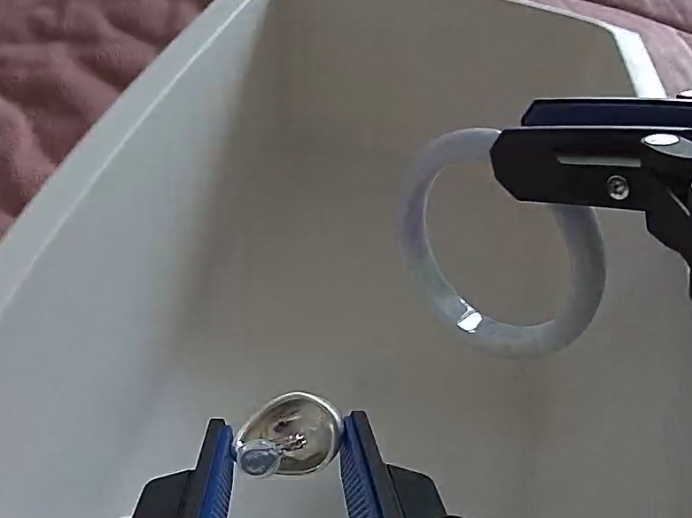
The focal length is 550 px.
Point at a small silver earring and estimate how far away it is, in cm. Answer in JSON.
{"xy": [287, 446], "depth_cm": 11.6}
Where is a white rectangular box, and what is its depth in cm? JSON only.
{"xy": [132, 148], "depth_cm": 15.2}
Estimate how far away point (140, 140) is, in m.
0.155
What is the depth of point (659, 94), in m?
0.158
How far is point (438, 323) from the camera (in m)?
0.216
